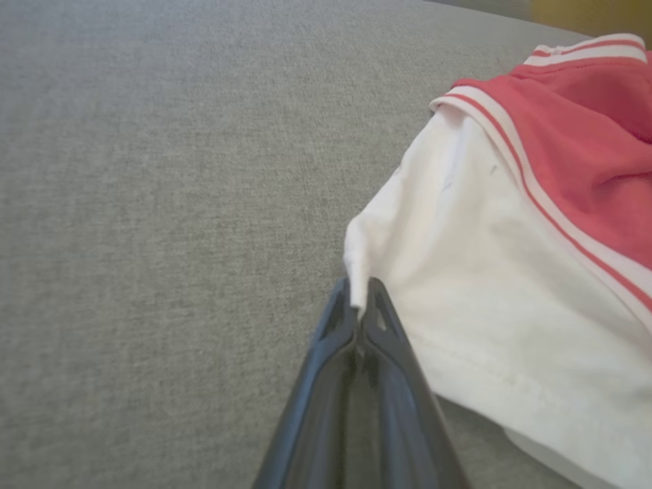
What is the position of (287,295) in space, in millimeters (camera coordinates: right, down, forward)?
(-11, 15, 100)

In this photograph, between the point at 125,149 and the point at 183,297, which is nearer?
the point at 183,297

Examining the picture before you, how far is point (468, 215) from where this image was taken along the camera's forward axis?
4.56 inches

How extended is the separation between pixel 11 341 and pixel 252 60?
0.140 m

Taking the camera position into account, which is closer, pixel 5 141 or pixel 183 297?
pixel 183 297

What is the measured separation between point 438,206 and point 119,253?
103 mm

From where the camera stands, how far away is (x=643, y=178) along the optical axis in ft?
0.413

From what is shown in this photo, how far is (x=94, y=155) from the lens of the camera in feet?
0.386

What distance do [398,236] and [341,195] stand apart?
0.027 metres

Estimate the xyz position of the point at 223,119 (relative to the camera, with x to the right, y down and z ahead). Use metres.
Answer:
(-0.040, -0.049, 0.135)

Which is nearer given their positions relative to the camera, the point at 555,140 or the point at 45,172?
the point at 45,172

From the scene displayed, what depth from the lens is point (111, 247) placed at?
10.1 cm

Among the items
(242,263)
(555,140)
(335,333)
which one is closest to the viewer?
(335,333)

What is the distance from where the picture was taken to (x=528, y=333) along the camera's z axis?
97 mm

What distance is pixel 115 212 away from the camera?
107mm

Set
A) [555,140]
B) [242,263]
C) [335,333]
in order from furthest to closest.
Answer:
[555,140] → [242,263] → [335,333]

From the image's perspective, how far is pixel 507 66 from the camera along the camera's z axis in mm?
202

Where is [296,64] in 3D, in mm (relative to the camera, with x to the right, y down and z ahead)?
(-14, -87, 164)

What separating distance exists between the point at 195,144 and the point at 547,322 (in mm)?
136

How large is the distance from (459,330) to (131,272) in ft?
0.317

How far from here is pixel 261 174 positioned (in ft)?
0.403

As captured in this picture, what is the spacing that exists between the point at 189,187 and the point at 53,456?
80mm

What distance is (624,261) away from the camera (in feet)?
0.336
